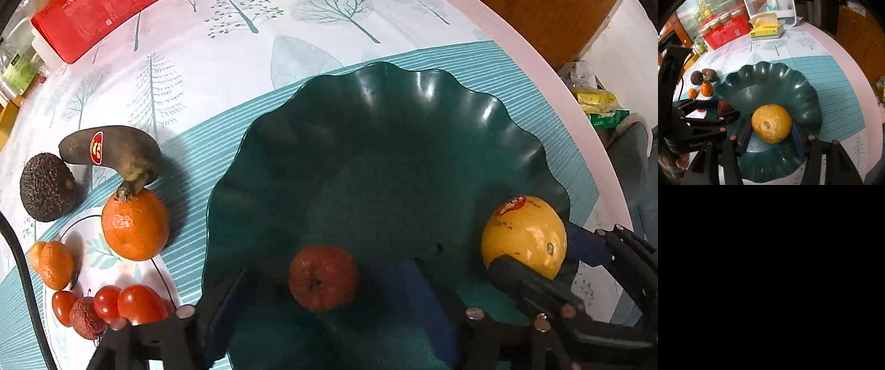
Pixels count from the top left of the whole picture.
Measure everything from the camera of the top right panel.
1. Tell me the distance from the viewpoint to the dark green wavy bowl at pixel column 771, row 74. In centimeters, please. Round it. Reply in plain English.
That's 18 cm.
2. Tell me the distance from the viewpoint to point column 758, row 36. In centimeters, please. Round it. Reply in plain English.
That's 31 cm.
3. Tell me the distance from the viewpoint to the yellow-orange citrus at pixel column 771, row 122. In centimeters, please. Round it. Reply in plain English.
That's 10 cm.
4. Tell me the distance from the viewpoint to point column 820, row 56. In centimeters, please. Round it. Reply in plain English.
That's 21 cm.
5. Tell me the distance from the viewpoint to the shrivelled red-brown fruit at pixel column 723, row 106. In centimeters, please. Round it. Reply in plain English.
That's 15 cm.
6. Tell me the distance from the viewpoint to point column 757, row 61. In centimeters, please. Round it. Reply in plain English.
That's 24 cm.
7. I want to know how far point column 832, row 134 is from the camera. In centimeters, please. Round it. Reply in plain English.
Roughly 12 cm from the viewpoint.
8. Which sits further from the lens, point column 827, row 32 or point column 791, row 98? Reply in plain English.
Point column 827, row 32, it's more distant.
